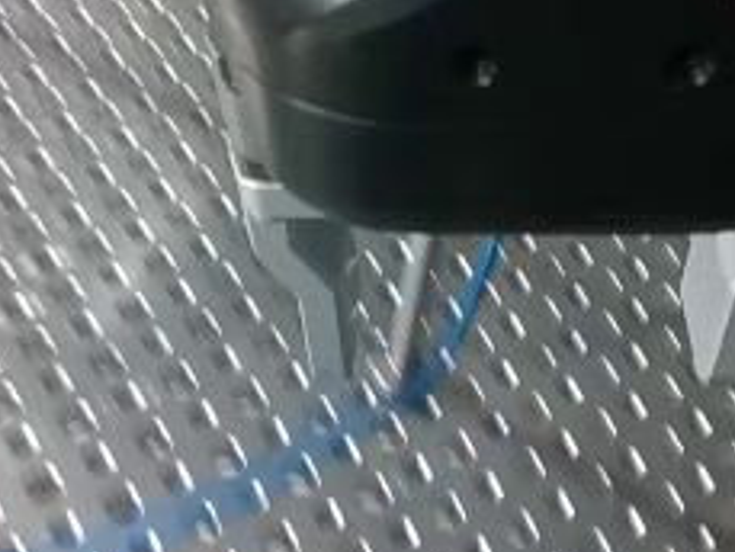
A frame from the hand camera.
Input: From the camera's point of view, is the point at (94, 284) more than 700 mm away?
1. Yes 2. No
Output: 2. No
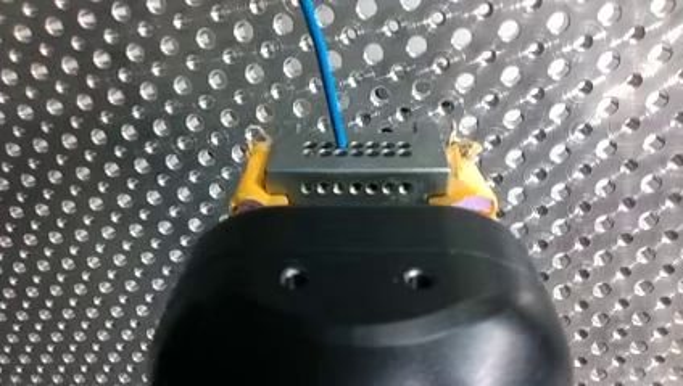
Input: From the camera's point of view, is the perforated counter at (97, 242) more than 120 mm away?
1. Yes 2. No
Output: 1. Yes
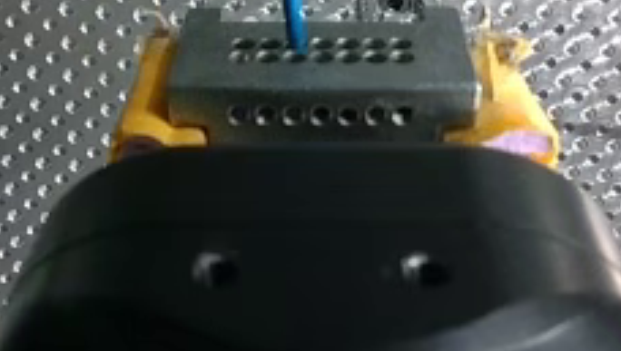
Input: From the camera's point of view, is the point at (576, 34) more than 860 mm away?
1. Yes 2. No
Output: 2. No
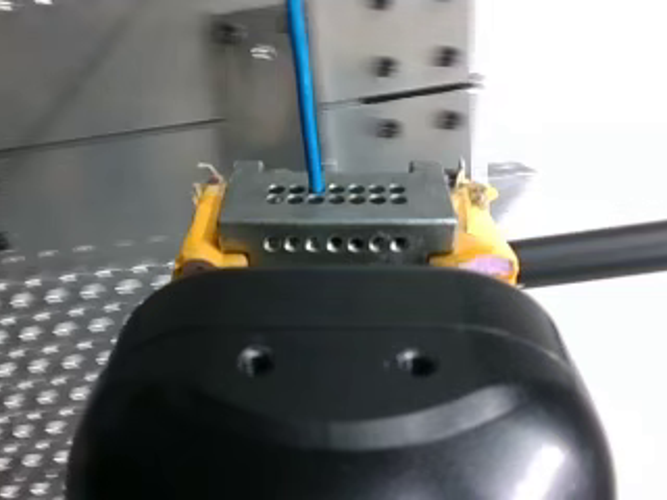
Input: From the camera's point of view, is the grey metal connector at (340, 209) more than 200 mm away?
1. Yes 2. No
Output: 2. No
